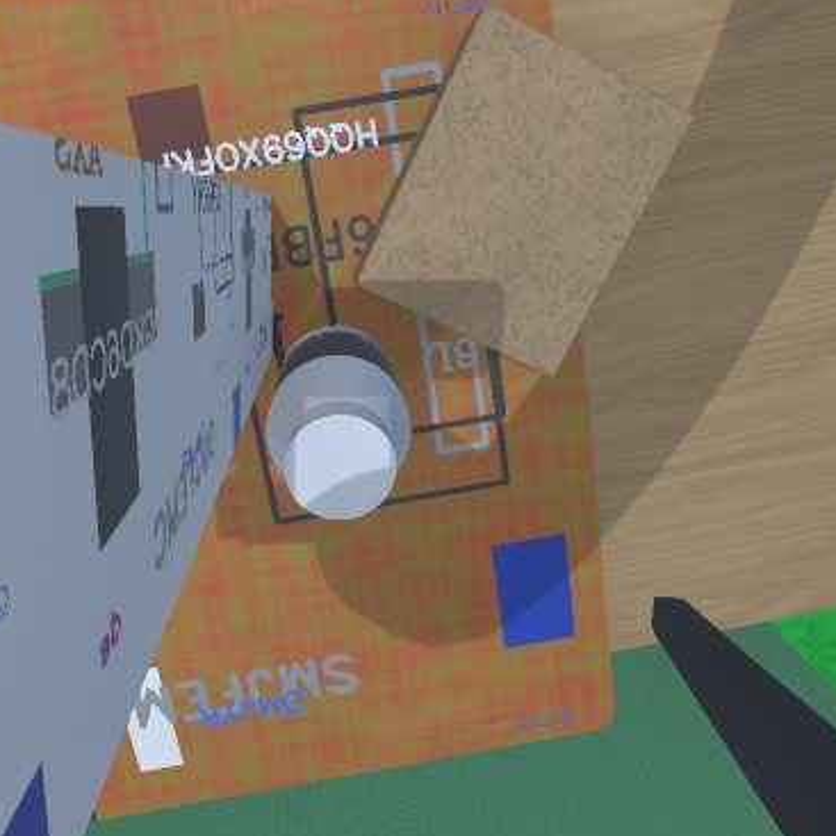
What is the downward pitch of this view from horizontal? approximately 70 degrees
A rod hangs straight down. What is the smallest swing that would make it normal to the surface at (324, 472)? approximately 0 degrees
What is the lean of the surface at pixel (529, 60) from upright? approximately 90 degrees
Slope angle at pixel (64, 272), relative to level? approximately 90 degrees
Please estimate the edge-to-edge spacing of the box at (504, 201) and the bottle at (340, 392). approximately 1.8 centimeters
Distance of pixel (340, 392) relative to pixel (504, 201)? approximately 8.9 centimeters
